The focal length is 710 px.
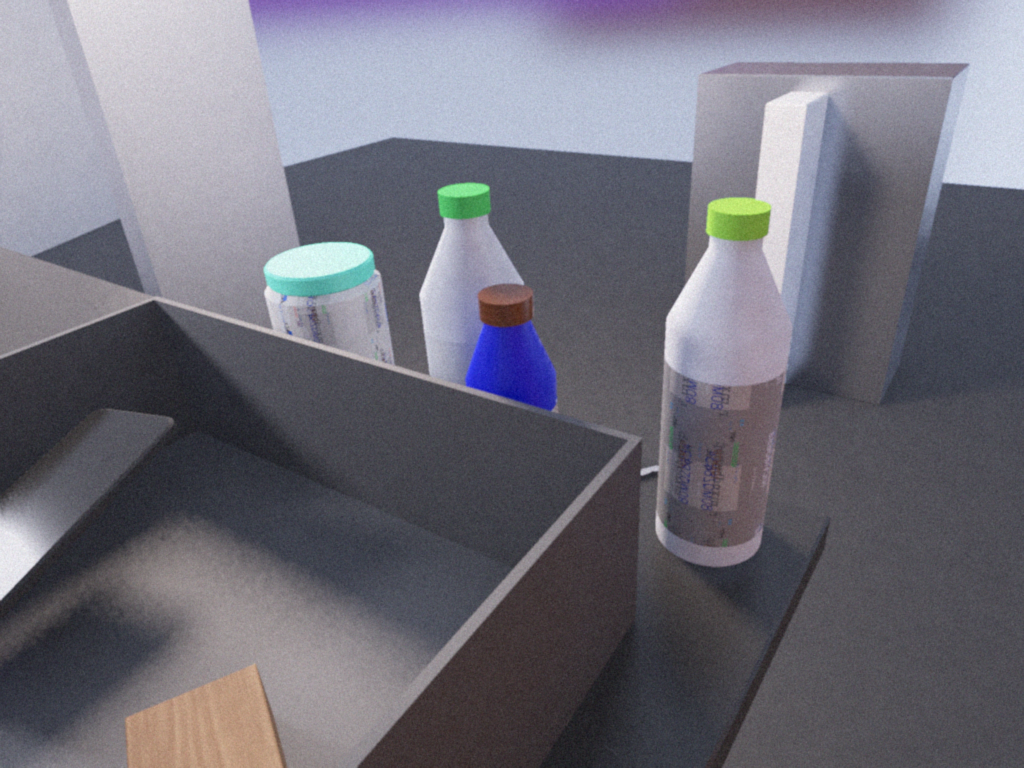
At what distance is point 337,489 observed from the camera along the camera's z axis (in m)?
0.506

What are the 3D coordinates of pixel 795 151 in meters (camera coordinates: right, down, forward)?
(0.685, -0.562, 1.719)

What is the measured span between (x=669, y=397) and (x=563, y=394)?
1.833 metres

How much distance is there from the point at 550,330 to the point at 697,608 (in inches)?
89.22

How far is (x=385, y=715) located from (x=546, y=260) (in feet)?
10.405

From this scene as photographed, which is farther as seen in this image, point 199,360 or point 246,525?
point 199,360

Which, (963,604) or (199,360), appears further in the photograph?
(963,604)

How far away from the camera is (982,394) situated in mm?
2087

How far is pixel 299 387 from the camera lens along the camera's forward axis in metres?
0.475

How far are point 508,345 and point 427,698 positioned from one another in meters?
0.198

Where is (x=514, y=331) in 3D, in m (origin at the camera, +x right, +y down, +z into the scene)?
(0.001, -0.028, 0.380)

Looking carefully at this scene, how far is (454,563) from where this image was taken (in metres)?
0.437

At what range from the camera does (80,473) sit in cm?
42.0

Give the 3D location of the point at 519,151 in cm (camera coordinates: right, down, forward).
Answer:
(5.8, -179.5, 549.3)

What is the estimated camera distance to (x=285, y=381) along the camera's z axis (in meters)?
0.482

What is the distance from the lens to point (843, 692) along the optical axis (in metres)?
1.262

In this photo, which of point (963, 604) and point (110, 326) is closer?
point (110, 326)

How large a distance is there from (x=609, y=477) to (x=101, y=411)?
0.348m

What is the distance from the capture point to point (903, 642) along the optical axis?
1.346 meters

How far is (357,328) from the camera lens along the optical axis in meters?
0.533

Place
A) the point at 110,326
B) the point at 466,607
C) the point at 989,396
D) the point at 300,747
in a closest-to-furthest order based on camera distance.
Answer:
the point at 300,747 < the point at 466,607 < the point at 110,326 < the point at 989,396

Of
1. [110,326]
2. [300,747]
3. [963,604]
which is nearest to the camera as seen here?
[300,747]

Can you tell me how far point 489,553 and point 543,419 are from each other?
0.119 m
